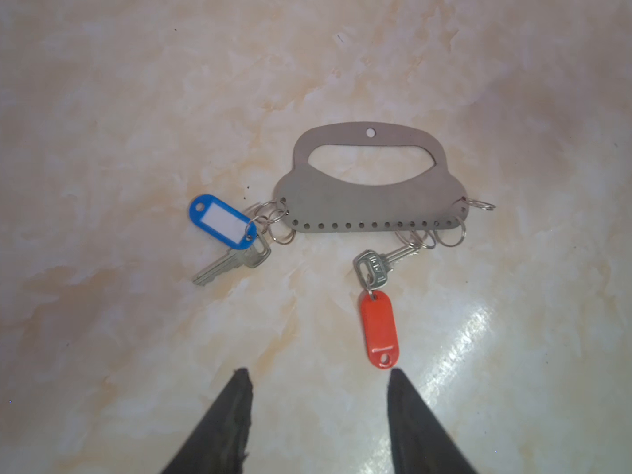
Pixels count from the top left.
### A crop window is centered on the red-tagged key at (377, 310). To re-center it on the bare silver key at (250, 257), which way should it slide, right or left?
left

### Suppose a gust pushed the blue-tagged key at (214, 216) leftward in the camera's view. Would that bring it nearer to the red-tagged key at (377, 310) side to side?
no

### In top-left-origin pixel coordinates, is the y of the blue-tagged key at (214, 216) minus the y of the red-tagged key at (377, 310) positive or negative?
negative

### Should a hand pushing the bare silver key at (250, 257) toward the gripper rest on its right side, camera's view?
no

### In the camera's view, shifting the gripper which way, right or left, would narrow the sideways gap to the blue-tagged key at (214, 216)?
left

